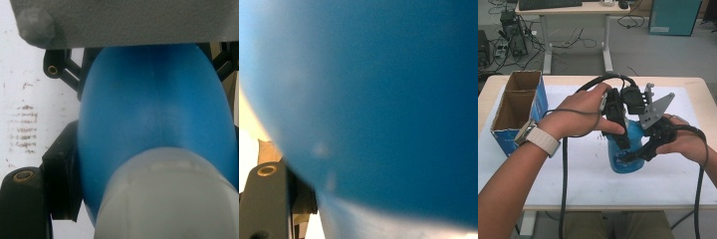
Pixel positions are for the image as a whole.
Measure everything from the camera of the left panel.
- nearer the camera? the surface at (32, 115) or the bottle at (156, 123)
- I'd say the bottle at (156, 123).
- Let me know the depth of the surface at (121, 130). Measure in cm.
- 6.8cm, roughly.
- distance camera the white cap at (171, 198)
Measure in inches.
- That's 2.0in.
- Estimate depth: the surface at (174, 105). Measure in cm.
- 6.8cm or so.
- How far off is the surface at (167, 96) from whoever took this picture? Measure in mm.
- Depth: 69mm.
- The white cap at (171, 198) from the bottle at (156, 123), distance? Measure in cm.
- About 2.4cm apart.
